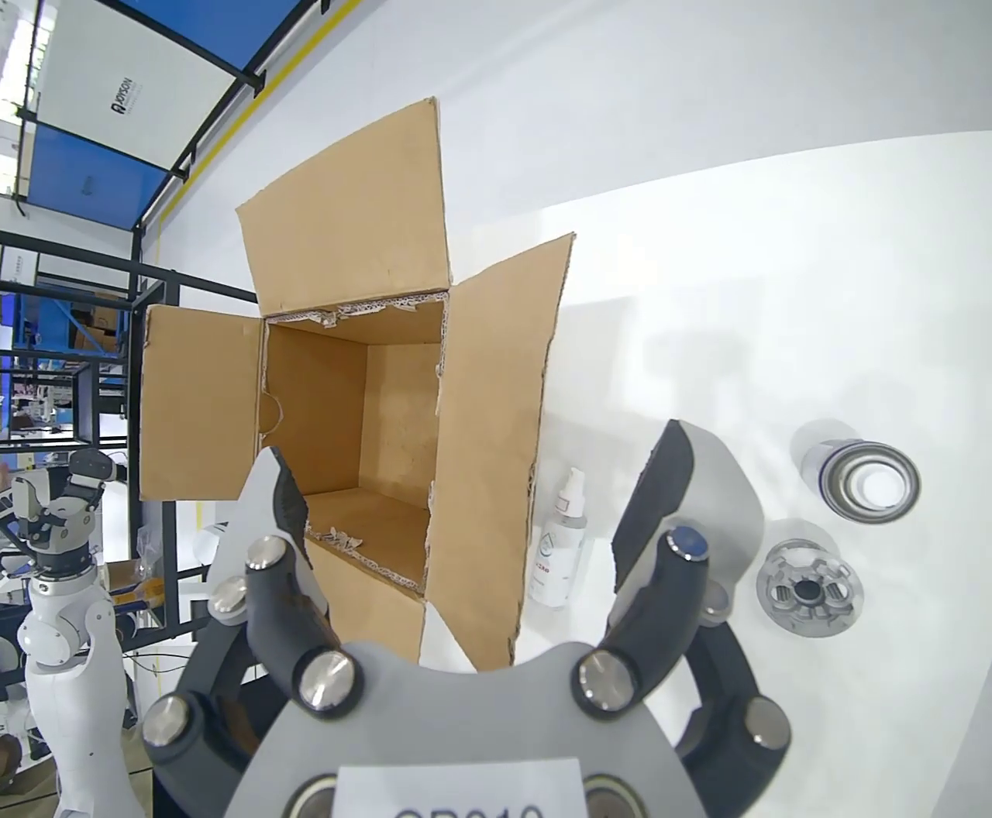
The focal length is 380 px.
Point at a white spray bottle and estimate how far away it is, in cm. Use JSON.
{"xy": [559, 541], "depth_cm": 35.5}
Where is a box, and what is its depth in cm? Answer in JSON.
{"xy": [350, 227], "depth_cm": 32.0}
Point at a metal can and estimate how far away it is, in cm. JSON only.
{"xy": [859, 472], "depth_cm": 18.1}
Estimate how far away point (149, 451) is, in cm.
40.1
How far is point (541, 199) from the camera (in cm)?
111.6
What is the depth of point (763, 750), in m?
0.055
